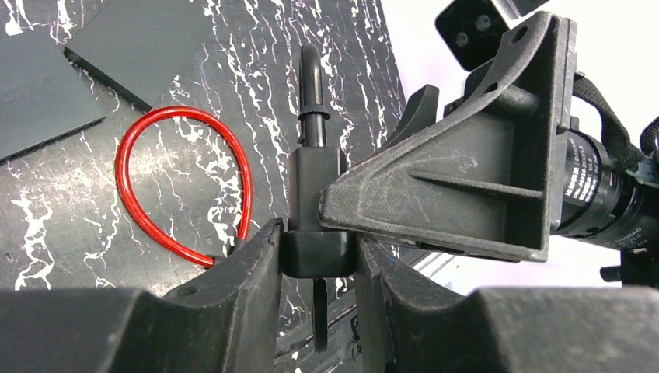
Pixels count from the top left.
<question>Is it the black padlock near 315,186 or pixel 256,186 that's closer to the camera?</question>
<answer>The black padlock near 315,186, I think.</answer>
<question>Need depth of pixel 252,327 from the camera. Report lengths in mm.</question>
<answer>Roughly 83 millimeters.</answer>
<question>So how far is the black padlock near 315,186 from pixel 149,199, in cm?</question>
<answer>Approximately 35.0 centimeters.</answer>
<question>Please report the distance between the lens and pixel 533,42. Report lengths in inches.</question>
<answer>Roughly 5.1 inches from the viewpoint.</answer>
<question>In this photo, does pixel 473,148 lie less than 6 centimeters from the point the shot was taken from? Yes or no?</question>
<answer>no</answer>
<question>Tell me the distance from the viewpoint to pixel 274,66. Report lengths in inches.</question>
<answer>Depth: 21.8 inches.</answer>
